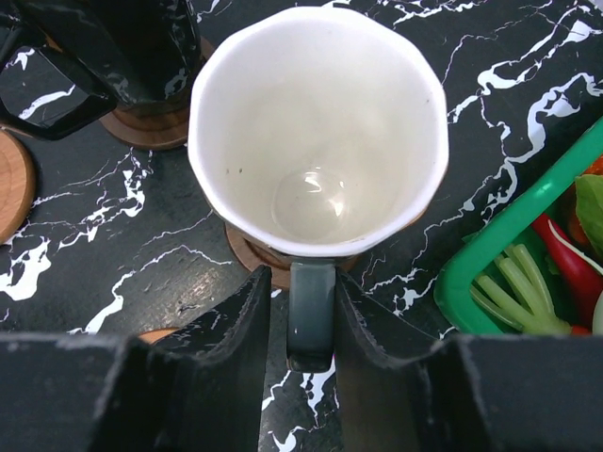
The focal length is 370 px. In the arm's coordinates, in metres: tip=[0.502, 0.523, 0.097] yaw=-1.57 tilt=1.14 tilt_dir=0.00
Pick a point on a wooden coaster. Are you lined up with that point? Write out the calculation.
Wooden coaster: pixel (17, 173)
Going straight down, the gripper lands at: (300, 278)
Gap right in the image ≈ -0.177 m
Gap up in the image ≈ 0.075 m
Image right, in the arm's axes = (cos(yaw), sin(yaw)) = (cos(-1.57), sin(-1.57)) = (0.001, -1.000)
Image up, in the arm's axes = (-sin(yaw), cos(yaw)) = (1.000, 0.001)
Move = gap right × image right + gap up × image up = -0.177 × (0.001, -1.000) + 0.075 × (1.000, 0.001) = (0.075, 0.177) m
New position = tip + move = (0.502, 0.523) + (0.075, 0.177) = (0.577, 0.700) m
Length of the move = √(0.075² + 0.177²) = 0.192 m
Lined up (within 0.02 m)? 0.192 ≥ 0.02, so no
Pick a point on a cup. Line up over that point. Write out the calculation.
Cup: pixel (318, 129)
Going straight down, the gripper lands at: (300, 278)
Gap right in the image ≈ 0.008 m
Gap up in the image ≈ 0.058 m
Image right, in the arm's axes = (cos(yaw), sin(yaw)) = (cos(-1.57), sin(-1.57)) = (0.001, -1.000)
Image up, in the arm's axes = (-sin(yaw), cos(yaw)) = (1.000, 0.001)
Move = gap right × image right + gap up × image up = 0.008 × (0.001, -1.000) + 0.058 × (1.000, 0.001) = (0.058, -0.008) m
New position = tip + move = (0.502, 0.523) + (0.058, -0.008) = (0.560, 0.515) m
Length of the move = √(0.058² + (-0.008)²) = 0.059 m
Lined up before moving (within 0.02 m)? 0.059 ≥ 0.02, so no
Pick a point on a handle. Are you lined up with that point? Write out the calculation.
Handle: pixel (313, 277)
Going straight down, the gripper lands at: (300, 278)
Gap right in the image ≈ 0.004 m
Gap up in the image ≈ -0.004 m
Image right, in the arm's axes = (cos(yaw), sin(yaw)) = (cos(-1.57), sin(-1.57)) = (0.001, -1.000)
Image up, in the arm's axes = (-sin(yaw), cos(yaw)) = (1.000, 0.001)
Move = gap right × image right + gap up × image up = 0.004 × (0.001, -1.000) + (-0.004) × (1.000, 0.001) = (-0.004, -0.004) m
New position = tip + move = (0.502, 0.523) + (-0.004, -0.004) = (0.498, 0.519) m
Length of the move = √((-0.004)² + (-0.004)²) = 0.006 m
Lined up (within 0.02 m)? 0.006 < 0.02, so yes
